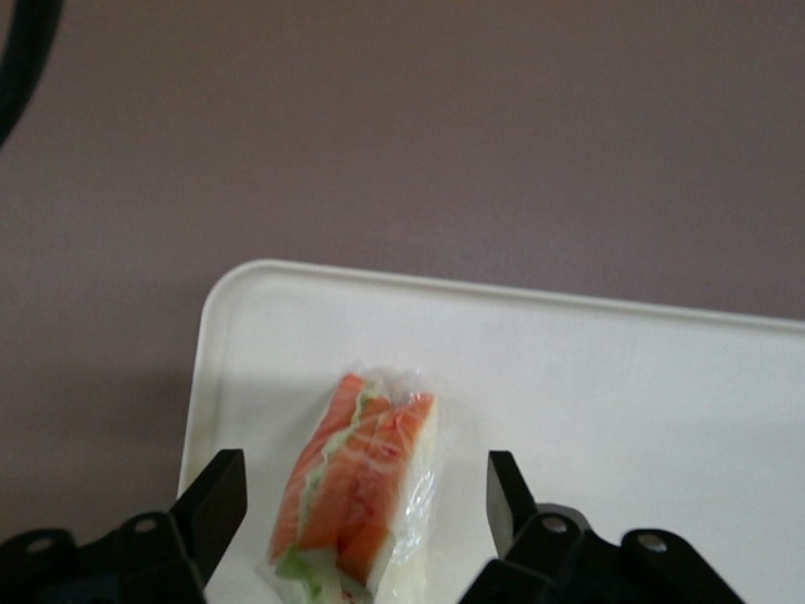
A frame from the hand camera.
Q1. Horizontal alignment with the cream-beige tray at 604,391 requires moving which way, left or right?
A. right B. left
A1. A. right

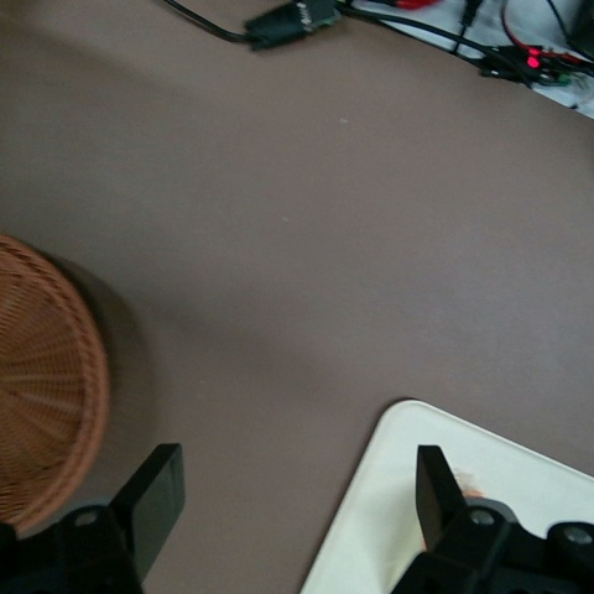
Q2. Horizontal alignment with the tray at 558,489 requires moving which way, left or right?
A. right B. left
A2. A. right

